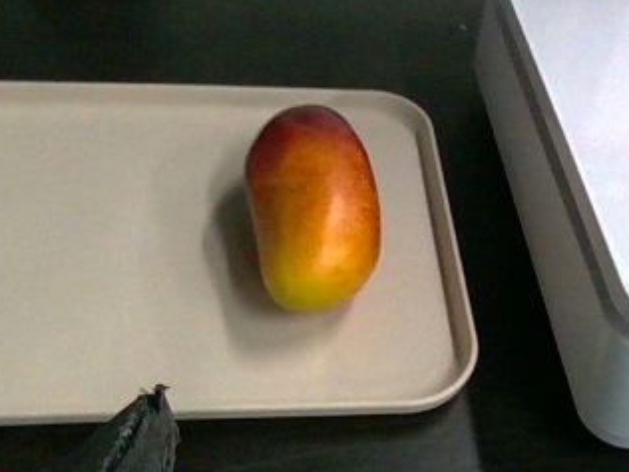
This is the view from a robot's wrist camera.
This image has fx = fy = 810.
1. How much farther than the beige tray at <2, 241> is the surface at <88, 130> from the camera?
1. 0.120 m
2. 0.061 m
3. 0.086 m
2
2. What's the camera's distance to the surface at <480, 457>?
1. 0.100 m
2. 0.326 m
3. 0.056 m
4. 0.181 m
2
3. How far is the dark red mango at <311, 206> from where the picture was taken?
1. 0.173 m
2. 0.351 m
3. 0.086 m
2
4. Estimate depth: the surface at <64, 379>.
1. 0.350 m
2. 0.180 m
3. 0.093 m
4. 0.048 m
1
